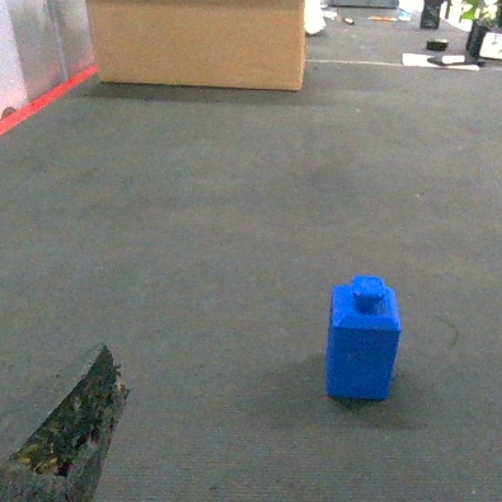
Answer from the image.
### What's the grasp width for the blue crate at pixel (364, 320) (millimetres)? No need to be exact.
Approx. 46 millimetres

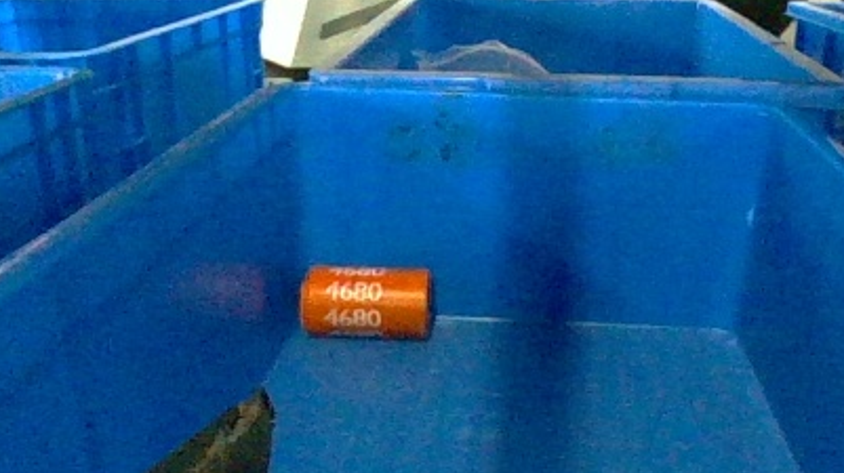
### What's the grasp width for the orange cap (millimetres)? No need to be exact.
Approx. 42 millimetres

